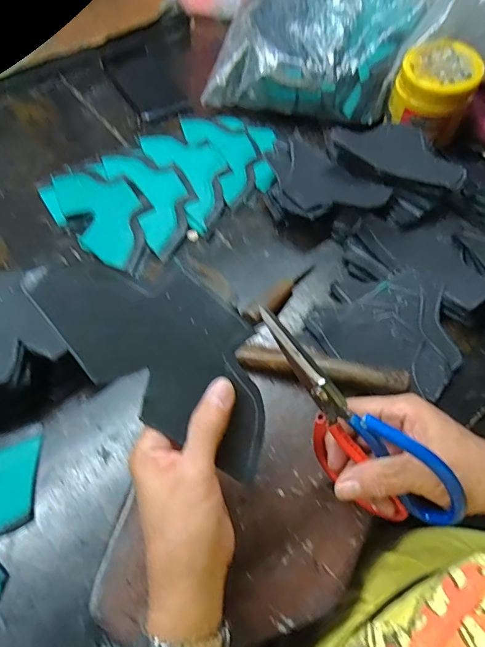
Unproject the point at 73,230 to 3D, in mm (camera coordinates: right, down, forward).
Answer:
(-199, -109, 514)

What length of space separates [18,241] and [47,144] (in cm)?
17.2

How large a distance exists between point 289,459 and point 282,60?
0.494m

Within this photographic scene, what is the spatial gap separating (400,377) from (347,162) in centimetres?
27.3

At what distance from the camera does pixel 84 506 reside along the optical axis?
36.2 cm

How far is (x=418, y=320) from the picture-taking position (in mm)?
440

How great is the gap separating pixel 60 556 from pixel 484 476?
31.4 centimetres

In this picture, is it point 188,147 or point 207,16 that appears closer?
point 188,147

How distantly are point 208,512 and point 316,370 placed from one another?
107 millimetres

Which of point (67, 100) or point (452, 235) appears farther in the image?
point (67, 100)

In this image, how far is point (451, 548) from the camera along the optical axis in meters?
0.359

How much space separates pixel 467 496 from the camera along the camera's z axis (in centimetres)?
27.3

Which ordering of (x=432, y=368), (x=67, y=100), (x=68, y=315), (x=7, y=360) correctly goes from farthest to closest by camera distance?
(x=67, y=100), (x=432, y=368), (x=7, y=360), (x=68, y=315)

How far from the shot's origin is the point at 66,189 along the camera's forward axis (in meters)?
0.537

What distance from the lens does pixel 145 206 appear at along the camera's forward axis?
0.516 metres

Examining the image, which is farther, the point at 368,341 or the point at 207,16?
the point at 207,16

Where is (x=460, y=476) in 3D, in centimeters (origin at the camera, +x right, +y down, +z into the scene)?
(13.7, 9.6, 27.4)

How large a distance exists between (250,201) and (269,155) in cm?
5.8

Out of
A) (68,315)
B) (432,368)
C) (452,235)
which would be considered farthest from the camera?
(452,235)

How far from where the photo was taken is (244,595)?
0.316m

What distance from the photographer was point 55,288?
0.272 meters

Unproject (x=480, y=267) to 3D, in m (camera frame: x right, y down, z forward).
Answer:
(0.247, -0.058, 0.454)

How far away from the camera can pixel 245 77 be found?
58.3 centimetres
